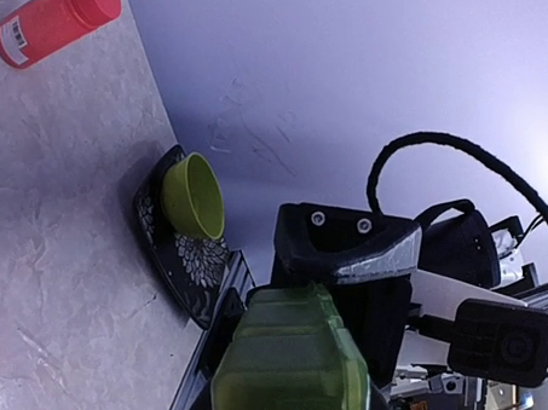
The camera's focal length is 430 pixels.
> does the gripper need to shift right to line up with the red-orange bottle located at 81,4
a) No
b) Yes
a
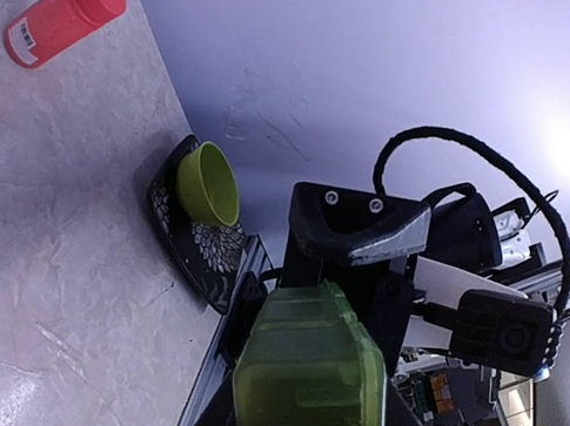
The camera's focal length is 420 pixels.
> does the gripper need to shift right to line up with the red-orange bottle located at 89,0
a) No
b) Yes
a
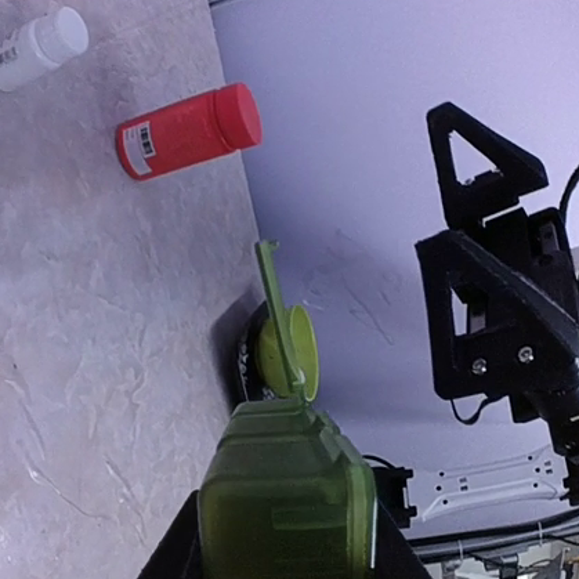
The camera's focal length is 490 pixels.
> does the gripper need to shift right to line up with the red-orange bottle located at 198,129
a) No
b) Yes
a
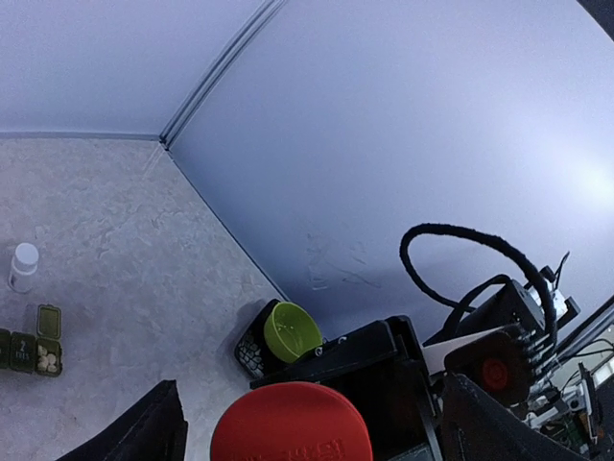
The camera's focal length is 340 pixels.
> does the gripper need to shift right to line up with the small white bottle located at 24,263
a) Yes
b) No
b
